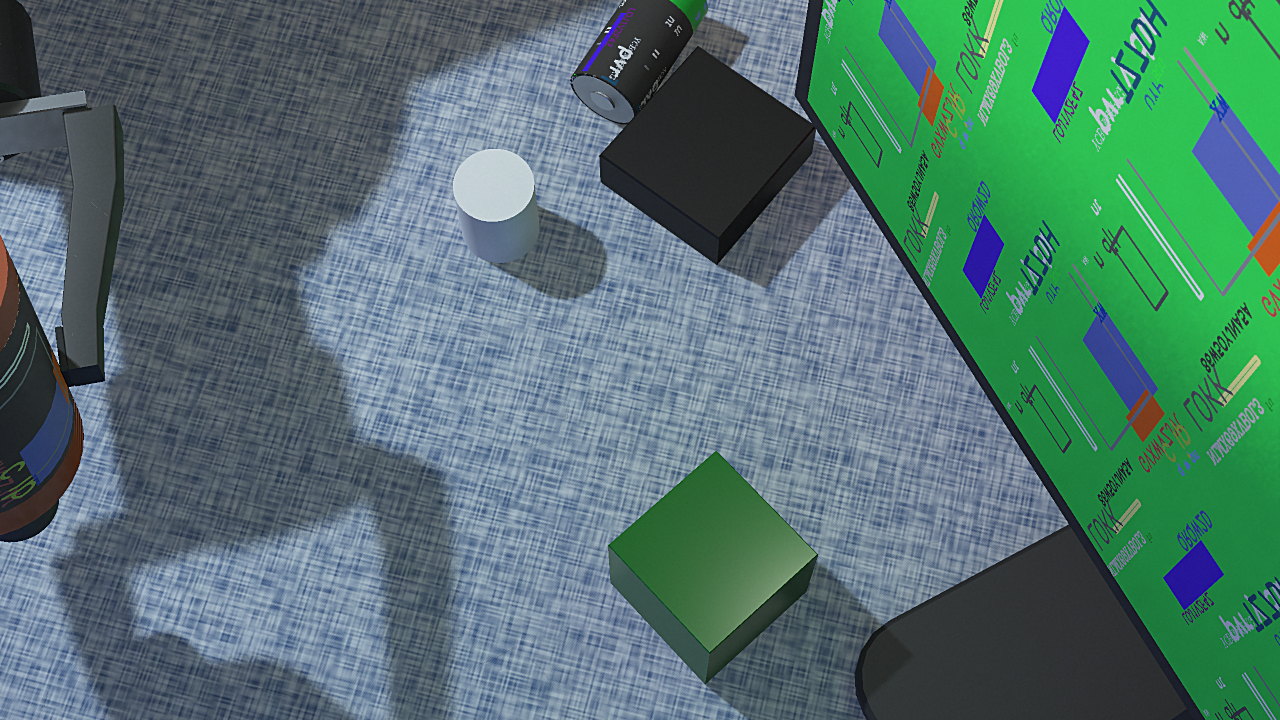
In three-dimensional space, how far apart are the point at (25, 114) and the block at pixel (710, 566) in mm?
Answer: 281
What's the range from the camera to the battery at pixel (635, 55) in mm?
Answer: 770
Roughly how far is the battery at pixel (635, 55) from the box at pixel (707, 154) in the actual scene in mm?
Answer: 52
Please tell me the depth of the point at (604, 662) as seen from the camera. Give it in mm.
Answer: 709
Give the depth of the box at pixel (707, 154) relative to the camera. Give it in mm.
Answer: 760
depth of the point at (1026, 361)
Give it in mm.
Answer: 610
What distance is the cylinder at pixel (496, 205) from the camera at in mm?
Answer: 737
